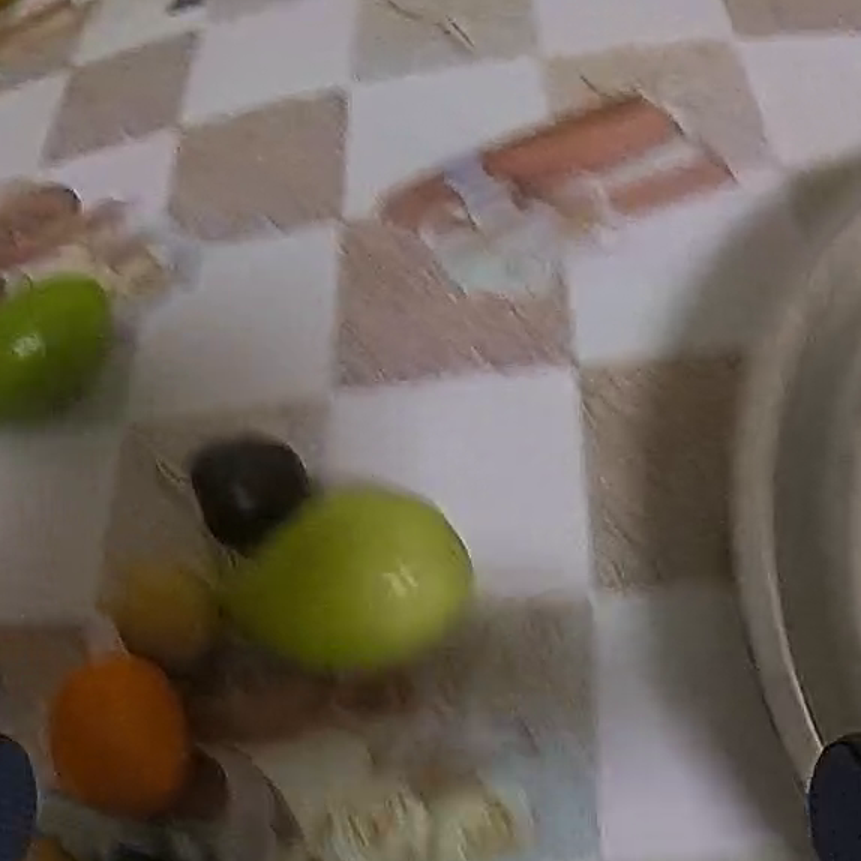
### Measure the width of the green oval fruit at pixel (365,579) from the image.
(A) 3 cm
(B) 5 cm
(B) 5 cm

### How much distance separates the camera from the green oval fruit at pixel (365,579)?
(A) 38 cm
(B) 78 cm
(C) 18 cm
(C) 18 cm

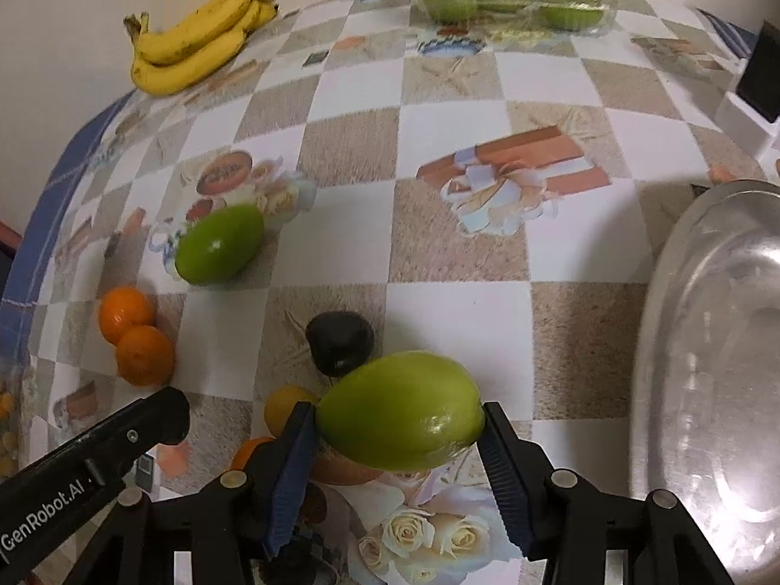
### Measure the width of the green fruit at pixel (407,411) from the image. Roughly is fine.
3 cm

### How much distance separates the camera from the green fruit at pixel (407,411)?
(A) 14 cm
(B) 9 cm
(B) 9 cm

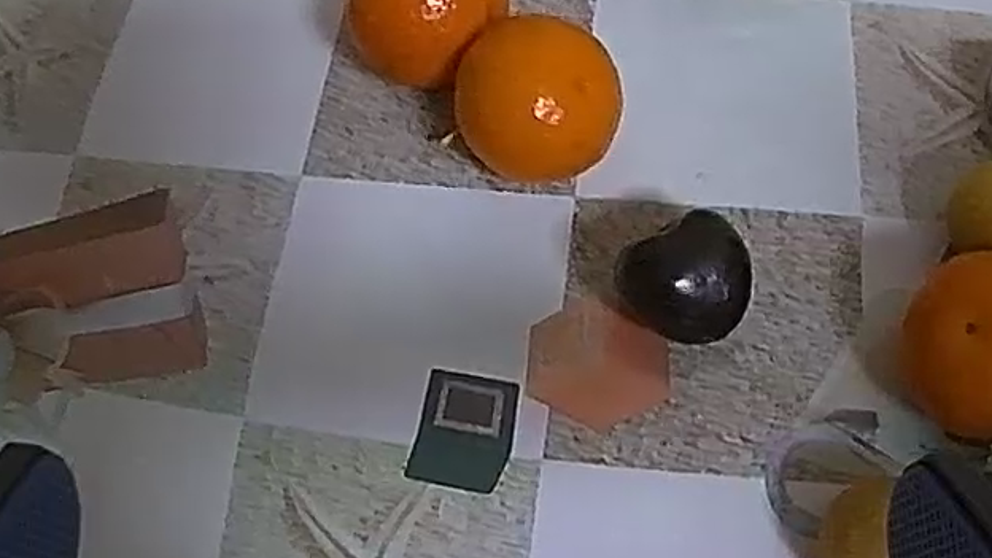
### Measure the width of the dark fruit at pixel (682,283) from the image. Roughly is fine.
3 cm

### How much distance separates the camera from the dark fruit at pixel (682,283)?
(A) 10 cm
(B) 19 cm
(B) 19 cm

